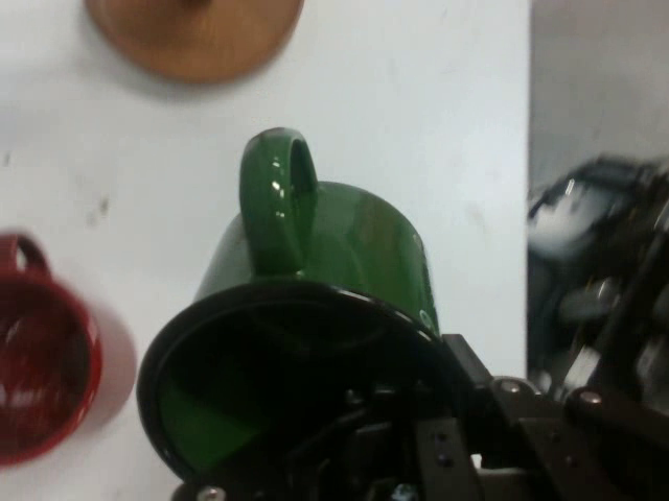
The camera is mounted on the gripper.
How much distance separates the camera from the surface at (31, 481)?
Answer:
37.4 cm
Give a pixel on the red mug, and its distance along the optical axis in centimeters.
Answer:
(43, 365), 37.9 cm
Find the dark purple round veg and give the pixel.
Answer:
I can't tell, because I don't see any dark purple round veg.
